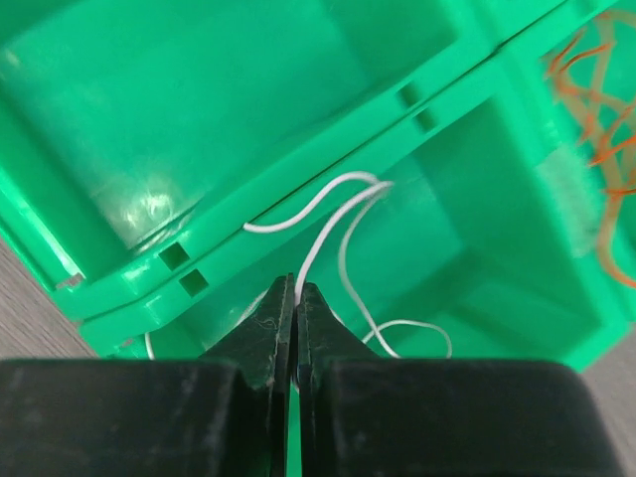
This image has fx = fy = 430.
**Check: the spot at pixel (5, 344) nearer than 10 centimetres to camera?**
no

**Check: the spot at pixel (578, 238) nearer than 7 centimetres to camera?**
no

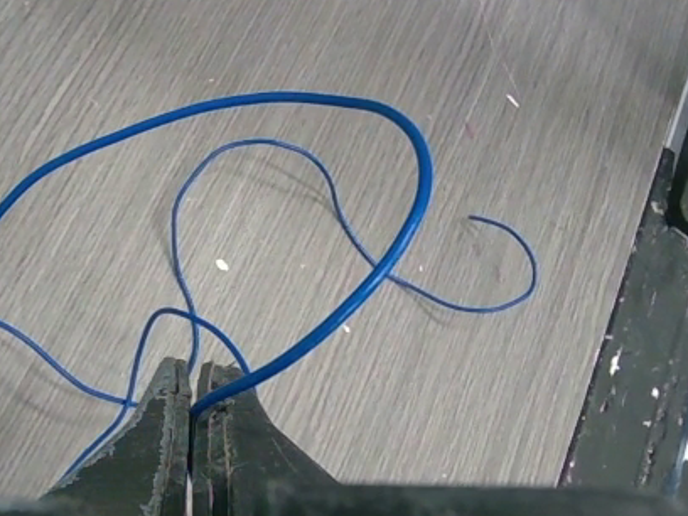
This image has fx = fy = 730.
**Check: the spot at pixel (656, 488) nearer than 60 centimetres to camera?**
yes

**Check: the spot at pixel (10, 268) nearer than 12 centimetres to camera?**
no

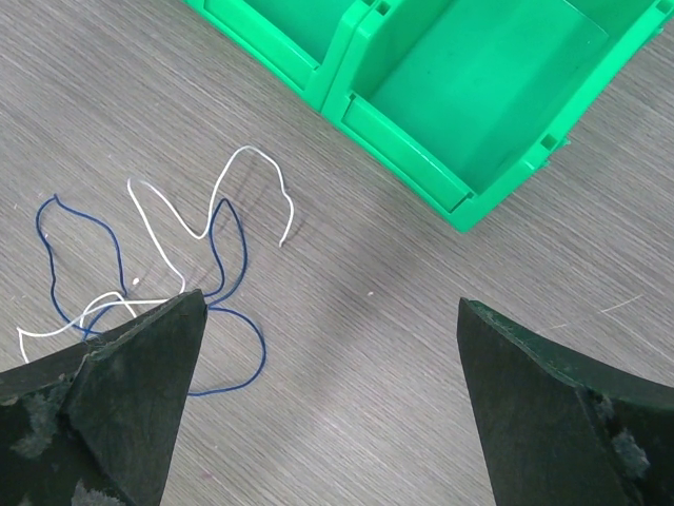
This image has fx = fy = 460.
**Check: the spot at pixel (586, 423) nearer than 14 centimetres to camera?**
yes

**Check: the spot at pixel (8, 175) nearer than 82 centimetres to camera?**
yes

